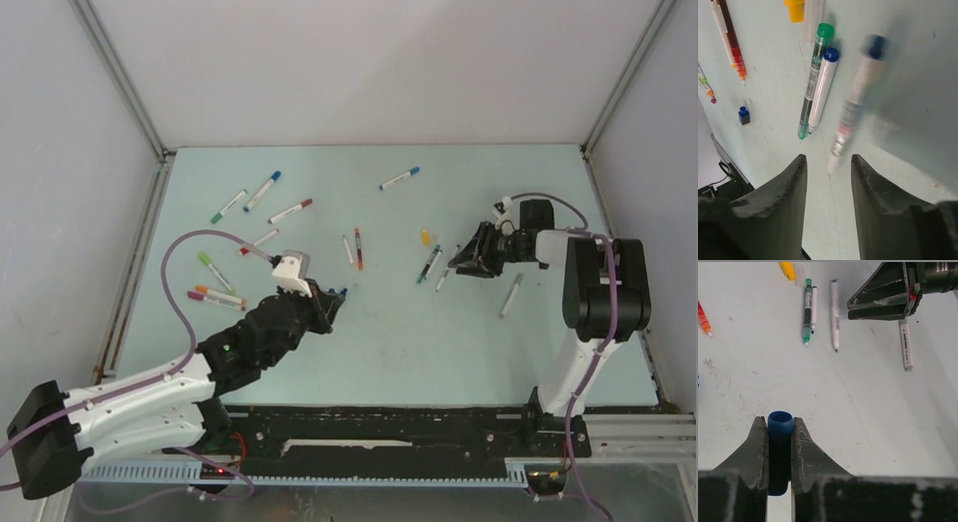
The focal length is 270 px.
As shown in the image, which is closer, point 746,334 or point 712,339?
point 712,339

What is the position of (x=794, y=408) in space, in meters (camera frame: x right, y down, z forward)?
(-0.043, 0.020, 0.337)

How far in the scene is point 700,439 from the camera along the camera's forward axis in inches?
10.36

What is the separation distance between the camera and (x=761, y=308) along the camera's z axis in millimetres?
363

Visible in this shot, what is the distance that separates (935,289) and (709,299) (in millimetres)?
304

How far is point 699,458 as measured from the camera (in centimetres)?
25.7

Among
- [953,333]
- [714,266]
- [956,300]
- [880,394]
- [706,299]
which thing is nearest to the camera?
[706,299]

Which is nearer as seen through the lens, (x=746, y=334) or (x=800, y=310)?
(x=746, y=334)

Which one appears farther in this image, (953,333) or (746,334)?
(953,333)

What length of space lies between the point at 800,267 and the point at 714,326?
19.0cm

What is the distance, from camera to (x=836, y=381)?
15.37 inches

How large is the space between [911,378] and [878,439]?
14.1 cm

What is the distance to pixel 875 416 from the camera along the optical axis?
16.01 inches

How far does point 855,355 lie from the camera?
42.9 centimetres

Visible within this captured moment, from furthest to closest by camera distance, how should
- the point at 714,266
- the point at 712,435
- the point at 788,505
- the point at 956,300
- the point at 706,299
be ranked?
1. the point at 956,300
2. the point at 714,266
3. the point at 706,299
4. the point at 788,505
5. the point at 712,435

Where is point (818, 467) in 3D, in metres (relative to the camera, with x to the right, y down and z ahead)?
(-0.003, 0.023, 0.083)

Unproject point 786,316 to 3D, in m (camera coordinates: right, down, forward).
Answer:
(-0.059, -0.107, 0.382)

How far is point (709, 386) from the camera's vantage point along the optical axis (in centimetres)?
28.7

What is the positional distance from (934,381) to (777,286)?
0.32 m

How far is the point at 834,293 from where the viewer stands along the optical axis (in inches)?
17.69

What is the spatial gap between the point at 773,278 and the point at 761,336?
0.344ft

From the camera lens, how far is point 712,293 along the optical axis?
328 millimetres

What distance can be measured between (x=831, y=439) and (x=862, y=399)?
3.33 inches
